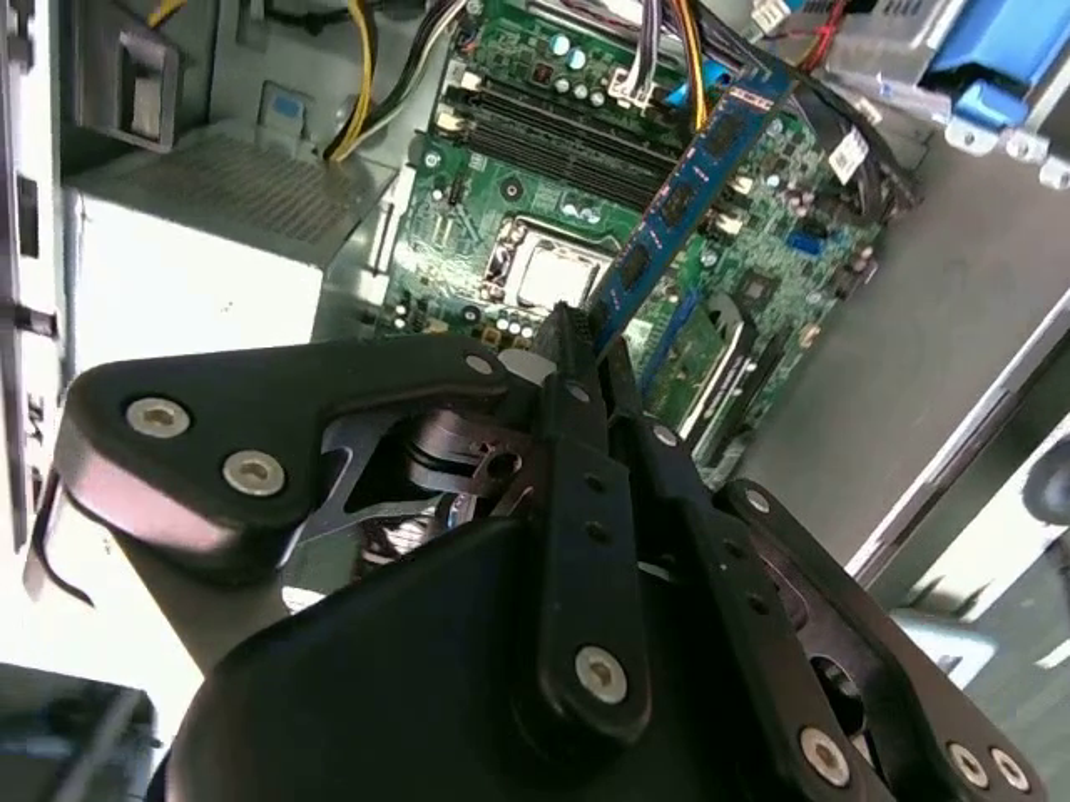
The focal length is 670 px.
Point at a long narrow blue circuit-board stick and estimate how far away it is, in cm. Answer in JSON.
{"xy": [738, 121], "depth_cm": 13.9}
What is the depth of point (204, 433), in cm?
7.6
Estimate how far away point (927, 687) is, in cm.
9.1
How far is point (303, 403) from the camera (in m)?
0.088
